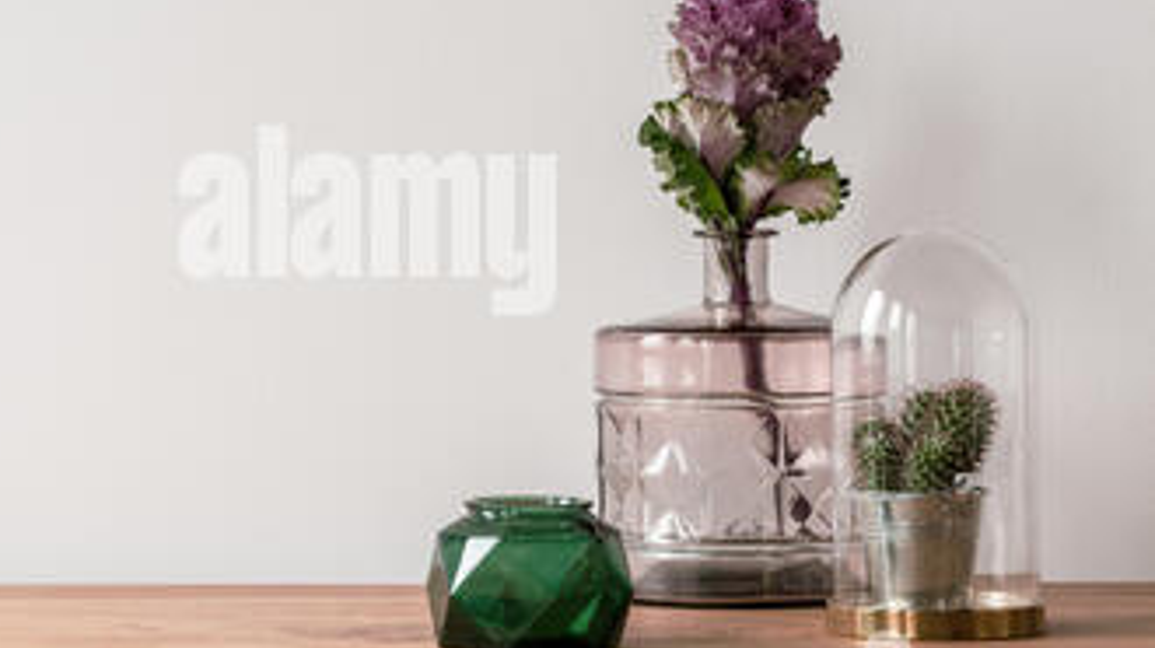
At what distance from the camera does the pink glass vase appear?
Approx. 6.1 ft

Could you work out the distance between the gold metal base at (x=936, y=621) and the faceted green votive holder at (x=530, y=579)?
Approx. 0.7 ft

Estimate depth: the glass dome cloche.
Approx. 5.8 ft

